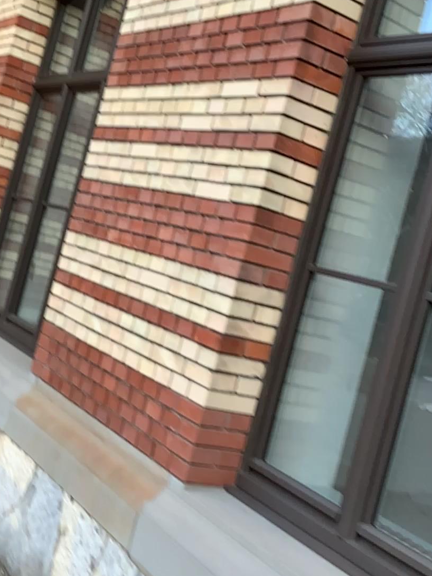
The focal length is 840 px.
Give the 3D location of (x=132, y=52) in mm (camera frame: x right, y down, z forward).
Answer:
(-411, -1178, 4125)

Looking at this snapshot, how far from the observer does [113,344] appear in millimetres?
3744

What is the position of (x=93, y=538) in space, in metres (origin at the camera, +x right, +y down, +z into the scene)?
(-0.49, 1.00, 3.42)

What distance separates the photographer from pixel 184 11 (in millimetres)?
3798

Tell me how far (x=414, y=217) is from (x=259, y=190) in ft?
2.11

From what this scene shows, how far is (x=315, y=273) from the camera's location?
3355mm

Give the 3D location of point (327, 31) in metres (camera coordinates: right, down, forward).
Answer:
(0.41, -0.95, 3.12)

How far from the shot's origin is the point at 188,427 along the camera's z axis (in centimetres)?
323

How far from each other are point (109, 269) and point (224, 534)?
1.45 m

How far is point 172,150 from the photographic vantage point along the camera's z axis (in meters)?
3.66

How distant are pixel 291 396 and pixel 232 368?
0.37m

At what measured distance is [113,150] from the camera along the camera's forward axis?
13.4ft

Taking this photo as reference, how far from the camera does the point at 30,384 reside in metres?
4.44

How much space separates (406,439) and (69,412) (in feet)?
7.08

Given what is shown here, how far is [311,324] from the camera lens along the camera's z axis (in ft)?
11.2

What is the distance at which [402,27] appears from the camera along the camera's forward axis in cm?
341
